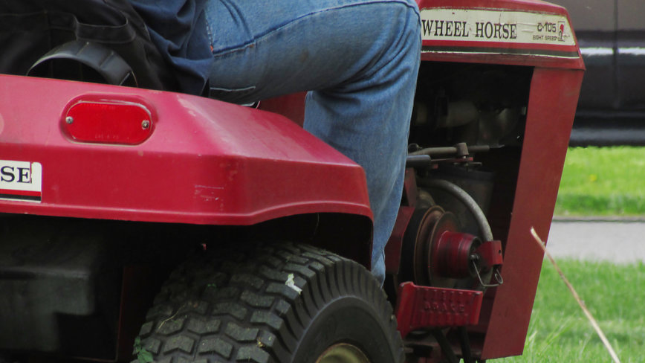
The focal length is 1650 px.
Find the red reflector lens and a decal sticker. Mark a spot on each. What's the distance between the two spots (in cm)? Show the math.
Red reflector lens: at (108, 122), depth ≈ 195.0 cm
Decal sticker: at (496, 32), depth ≈ 292.3 cm
Offset in the image plane ≈ 58.3 cm
Depth offset = 292.3 - 195.0 = 97.3 cm
Total distance = sqrt(offset in the image plane^2 + depth offset^2) = sqrt(58.3^2 + 97.3^2) = 113.4 cm
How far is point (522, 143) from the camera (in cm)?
306.5
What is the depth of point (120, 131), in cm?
195.0
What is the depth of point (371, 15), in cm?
233.9
